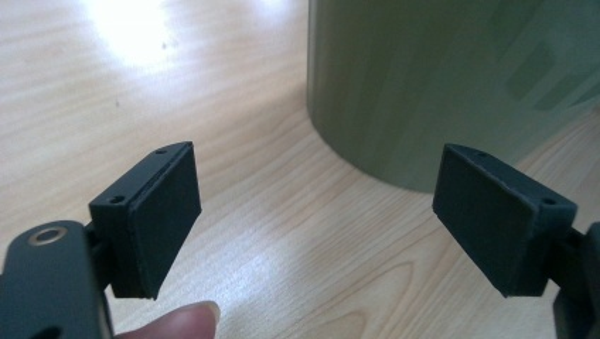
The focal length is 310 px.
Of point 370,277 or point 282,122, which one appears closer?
point 370,277

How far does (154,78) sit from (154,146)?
0.238 feet

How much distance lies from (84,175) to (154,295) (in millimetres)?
143

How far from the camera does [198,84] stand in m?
0.240

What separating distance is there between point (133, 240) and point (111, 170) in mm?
141

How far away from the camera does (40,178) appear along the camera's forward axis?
0.582ft

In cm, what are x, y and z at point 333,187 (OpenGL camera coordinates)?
(2.2, -1.1, -19.2)

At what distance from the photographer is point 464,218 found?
0.294ft

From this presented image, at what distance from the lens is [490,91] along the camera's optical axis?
4.93 inches

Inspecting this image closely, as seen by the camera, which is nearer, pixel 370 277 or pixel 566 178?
pixel 370 277

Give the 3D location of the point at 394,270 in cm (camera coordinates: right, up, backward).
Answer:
(5.1, -5.4, -16.2)

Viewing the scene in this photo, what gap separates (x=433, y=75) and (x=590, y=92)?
65mm

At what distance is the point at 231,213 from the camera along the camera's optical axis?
0.175m

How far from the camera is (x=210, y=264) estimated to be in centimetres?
15.6

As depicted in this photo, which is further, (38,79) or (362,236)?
(38,79)

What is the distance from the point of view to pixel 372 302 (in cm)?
15.1

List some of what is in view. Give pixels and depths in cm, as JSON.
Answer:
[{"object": "bin wall", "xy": [439, 78], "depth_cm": 12.8}]

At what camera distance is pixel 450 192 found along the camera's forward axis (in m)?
0.096
